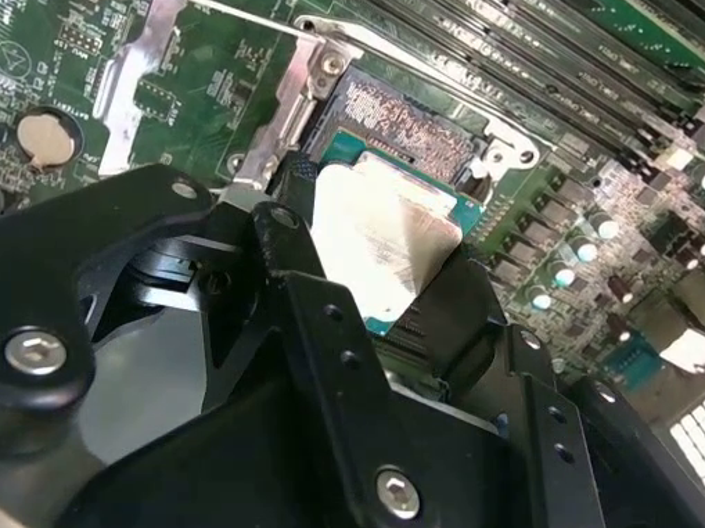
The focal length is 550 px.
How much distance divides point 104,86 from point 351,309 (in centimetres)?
10.0

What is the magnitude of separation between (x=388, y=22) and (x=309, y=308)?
0.132 meters

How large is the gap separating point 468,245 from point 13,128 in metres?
0.170

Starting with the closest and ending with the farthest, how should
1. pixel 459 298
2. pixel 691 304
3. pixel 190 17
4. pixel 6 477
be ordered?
pixel 6 477 → pixel 459 298 → pixel 190 17 → pixel 691 304

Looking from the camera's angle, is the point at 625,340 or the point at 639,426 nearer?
the point at 639,426

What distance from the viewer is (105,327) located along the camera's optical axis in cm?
9.3

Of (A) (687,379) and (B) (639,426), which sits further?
(A) (687,379)

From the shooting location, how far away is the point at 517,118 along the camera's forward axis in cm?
20.1

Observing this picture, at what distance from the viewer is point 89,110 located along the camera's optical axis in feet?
0.641

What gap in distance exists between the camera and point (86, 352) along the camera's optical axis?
0.207 ft

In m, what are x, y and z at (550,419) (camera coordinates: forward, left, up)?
(0.092, -0.033, -0.026)

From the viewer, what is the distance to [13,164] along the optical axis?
0.206 m

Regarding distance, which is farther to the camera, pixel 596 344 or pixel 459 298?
pixel 596 344

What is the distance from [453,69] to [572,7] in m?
0.042

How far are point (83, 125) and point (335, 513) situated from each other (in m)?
0.186

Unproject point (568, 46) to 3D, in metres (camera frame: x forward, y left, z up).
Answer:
(0.187, -0.074, 0.074)

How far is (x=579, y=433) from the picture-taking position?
9.3cm

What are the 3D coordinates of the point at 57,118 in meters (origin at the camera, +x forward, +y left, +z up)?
(0.192, 0.105, 0.052)

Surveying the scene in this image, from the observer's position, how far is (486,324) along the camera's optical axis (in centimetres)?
12.4

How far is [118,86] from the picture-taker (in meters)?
0.143

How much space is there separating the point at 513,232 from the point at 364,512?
18.5cm

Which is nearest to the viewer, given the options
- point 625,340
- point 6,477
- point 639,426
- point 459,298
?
point 6,477

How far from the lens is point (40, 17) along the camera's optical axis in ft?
0.585
